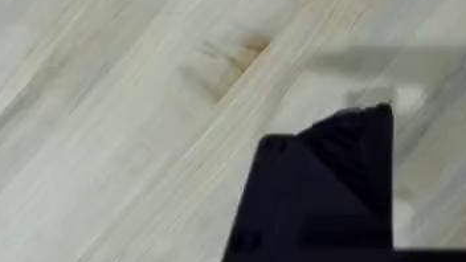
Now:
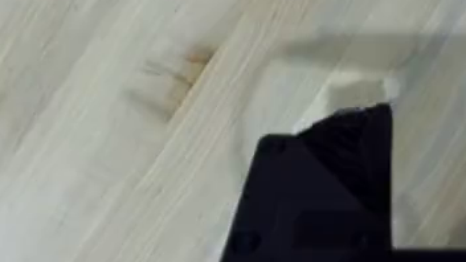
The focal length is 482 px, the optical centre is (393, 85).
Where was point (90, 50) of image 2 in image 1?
[155, 25]
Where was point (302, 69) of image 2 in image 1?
[351, 69]
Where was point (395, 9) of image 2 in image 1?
[448, 23]
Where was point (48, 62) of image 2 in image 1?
[115, 31]
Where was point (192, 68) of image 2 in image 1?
[247, 54]
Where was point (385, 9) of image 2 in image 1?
[439, 22]
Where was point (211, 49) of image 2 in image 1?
[267, 38]
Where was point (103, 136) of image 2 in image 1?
[156, 108]
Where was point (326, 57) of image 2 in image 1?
[375, 60]
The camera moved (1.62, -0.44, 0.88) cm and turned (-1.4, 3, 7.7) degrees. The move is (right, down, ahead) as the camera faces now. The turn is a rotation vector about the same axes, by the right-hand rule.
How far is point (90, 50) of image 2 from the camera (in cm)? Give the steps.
Match in image 1: (155, 25)
Lens distortion: small
Corrected for the turn = (155, 25) rotated by (1.4, -3, -7.7) degrees = (115, 46)
Disparity in x = 115 - 90 = 25 px
Pixels from centre = 115 - 393 = -278 px
Depth = (focal length * move right - pixels from centre * move ahead) / disparity = (482 * 1.62 - (-278) * 0.88) / 25 = (780.84 - (-244.64)) / 25 = 1025.48 / 25 = 41.0 cm
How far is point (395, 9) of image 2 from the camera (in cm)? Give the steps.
Match in image 1: (448, 23)
Lens distortion: small
Corrected for the turn = (448, 23) rotated by (1.4, -3, -7.7) degrees = (413, 6)
Disparity in x = 413 - 395 = 18 px
Pixels from centre = 413 - 393 = 20 px
Depth = (focal length * move right - pixels from centre * move ahead) / disparity = (482 * 1.62 - 20 * 0.88) / 18 = (780.84 - 17.6) / 18 = 763.24 / 18 = 42.4 cm
